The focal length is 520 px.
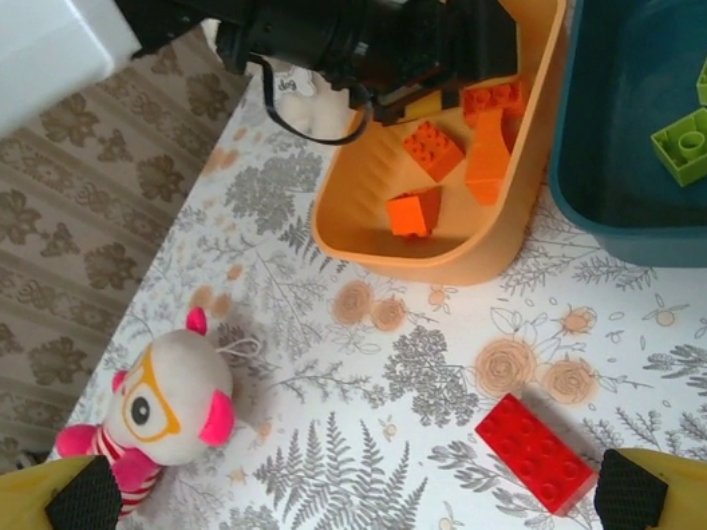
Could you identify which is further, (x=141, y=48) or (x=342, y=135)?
(x=342, y=135)

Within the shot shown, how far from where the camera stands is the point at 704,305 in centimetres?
28.6

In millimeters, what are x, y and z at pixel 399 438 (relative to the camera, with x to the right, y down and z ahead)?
(32, 121, 361)

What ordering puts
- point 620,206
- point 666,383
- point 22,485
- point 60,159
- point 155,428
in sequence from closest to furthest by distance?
point 22,485 < point 666,383 < point 620,206 < point 155,428 < point 60,159

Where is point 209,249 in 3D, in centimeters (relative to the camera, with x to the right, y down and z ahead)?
(-16.8, -1.8, 61.3)

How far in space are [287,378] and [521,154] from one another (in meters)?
0.262

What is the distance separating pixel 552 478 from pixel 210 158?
586 millimetres

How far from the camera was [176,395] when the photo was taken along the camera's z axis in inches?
16.23

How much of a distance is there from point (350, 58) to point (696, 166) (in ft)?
0.700

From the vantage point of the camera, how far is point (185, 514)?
17.70 inches

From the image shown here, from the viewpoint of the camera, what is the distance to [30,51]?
230 mm

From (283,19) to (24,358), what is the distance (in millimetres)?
583

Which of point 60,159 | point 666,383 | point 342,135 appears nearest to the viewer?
point 666,383

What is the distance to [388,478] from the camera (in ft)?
1.156

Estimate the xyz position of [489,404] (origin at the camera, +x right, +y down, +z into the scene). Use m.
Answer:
(0.087, 0.090, 0.333)

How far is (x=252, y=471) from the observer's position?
16.79 inches

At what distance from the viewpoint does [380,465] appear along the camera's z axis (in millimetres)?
360

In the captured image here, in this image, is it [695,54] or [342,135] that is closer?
[695,54]

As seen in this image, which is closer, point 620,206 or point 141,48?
point 141,48

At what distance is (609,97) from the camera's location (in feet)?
1.205

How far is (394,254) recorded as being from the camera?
0.429m

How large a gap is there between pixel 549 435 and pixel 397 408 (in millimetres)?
117

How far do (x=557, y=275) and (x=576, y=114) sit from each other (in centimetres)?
10.2
